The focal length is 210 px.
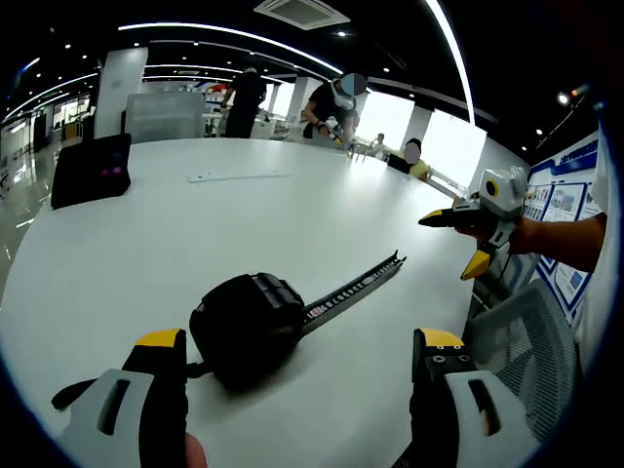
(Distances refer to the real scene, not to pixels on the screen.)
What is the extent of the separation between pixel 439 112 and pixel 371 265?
232.77 inches

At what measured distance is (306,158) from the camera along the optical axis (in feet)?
3.103

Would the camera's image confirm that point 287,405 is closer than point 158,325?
Yes

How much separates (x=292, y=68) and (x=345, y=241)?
6.541 meters

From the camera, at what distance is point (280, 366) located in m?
0.165

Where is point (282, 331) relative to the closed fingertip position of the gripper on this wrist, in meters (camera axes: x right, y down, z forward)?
(-0.019, 0.004, 0.010)

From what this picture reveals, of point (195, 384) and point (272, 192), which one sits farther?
point (272, 192)

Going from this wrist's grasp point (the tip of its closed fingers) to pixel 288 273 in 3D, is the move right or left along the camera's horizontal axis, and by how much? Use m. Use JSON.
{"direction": "left", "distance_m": 0.028}

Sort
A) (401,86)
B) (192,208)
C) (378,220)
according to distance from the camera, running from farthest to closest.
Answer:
(401,86) → (378,220) → (192,208)

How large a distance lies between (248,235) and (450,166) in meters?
5.648

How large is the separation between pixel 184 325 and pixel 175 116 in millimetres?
1091

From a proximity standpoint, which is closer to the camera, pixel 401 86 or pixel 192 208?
pixel 192 208

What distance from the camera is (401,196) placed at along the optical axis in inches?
33.29

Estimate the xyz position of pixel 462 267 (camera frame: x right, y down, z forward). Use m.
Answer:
(0.410, 0.083, 0.424)

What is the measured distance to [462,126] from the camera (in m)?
3.534

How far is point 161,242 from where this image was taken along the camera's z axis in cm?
25.3

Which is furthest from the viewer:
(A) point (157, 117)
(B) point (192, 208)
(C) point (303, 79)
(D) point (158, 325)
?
(C) point (303, 79)

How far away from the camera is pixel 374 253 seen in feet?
1.218

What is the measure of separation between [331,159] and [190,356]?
1.151 metres

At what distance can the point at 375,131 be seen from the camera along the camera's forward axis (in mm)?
5347

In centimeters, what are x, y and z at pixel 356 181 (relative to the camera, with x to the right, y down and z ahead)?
(20.5, -22.3, 80.9)

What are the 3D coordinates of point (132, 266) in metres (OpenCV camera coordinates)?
(-0.232, 0.041, 0.200)

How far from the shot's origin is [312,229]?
1.271 feet

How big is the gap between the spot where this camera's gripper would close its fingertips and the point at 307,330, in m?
0.092

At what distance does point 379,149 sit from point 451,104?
2.516 metres

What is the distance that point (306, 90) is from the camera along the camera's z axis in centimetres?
524.6

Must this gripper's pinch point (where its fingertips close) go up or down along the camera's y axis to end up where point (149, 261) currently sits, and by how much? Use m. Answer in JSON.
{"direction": "up", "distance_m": 0.024}
